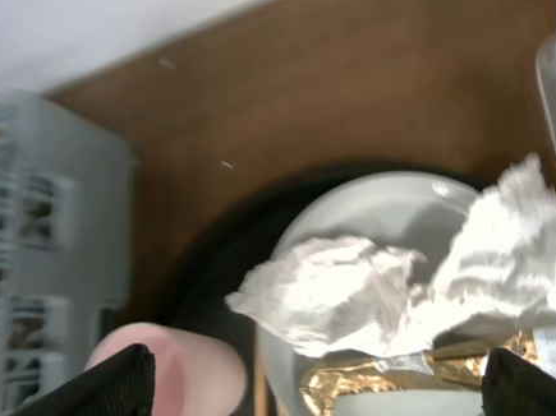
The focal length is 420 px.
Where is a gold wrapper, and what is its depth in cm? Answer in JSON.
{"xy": [445, 369], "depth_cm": 22.3}
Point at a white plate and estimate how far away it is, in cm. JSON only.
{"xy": [398, 208], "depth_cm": 29.3}
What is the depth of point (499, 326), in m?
0.22
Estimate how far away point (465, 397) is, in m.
0.25
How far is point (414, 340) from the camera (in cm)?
22.3
